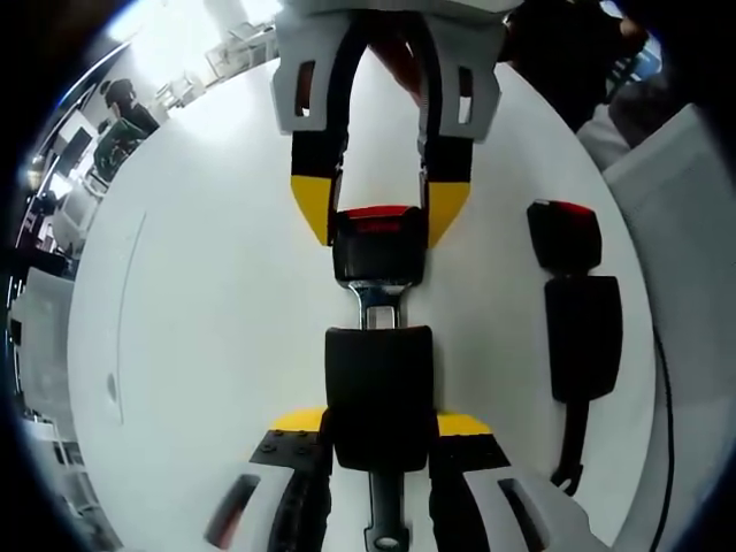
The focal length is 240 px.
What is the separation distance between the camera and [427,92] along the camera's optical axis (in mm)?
75

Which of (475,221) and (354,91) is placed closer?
(475,221)

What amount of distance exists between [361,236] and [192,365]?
0.164 metres

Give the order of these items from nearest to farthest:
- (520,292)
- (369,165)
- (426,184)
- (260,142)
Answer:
(426,184) → (520,292) → (369,165) → (260,142)

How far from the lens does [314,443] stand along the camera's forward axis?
72 millimetres

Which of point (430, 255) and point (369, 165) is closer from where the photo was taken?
point (430, 255)

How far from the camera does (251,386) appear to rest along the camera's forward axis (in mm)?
137

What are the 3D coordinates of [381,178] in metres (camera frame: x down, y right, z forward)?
(-0.085, 0.001, 0.165)

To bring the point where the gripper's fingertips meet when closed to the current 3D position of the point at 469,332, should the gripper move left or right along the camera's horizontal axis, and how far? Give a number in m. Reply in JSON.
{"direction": "right", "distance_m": 0.048}

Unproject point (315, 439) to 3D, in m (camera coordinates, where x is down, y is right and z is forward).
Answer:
(0.052, -0.023, 0.074)

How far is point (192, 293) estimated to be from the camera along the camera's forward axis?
0.521 feet

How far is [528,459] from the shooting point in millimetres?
108

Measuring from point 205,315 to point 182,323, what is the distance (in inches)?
1.25

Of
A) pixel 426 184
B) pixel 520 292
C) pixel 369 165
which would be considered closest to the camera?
pixel 426 184

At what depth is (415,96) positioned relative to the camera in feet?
0.329

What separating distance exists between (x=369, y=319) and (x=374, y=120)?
183mm

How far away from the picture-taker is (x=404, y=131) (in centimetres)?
17.7

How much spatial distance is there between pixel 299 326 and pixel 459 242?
113 mm

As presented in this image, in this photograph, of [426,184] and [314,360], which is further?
[314,360]

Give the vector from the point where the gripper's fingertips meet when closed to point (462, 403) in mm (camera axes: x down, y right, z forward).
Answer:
(4, 44, 8)

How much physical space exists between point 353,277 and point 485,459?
0.102 meters

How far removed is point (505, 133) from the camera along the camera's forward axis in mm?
170

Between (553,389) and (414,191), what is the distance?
15.8 cm

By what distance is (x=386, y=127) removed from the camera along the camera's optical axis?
0.181 metres

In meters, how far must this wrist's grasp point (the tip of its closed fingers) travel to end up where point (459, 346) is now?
0.053

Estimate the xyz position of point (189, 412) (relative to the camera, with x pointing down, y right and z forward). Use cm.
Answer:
(9.6, -15.5, 13.5)

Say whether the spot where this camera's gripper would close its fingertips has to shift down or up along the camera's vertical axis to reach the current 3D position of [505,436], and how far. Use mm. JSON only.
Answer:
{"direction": "down", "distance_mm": 27}
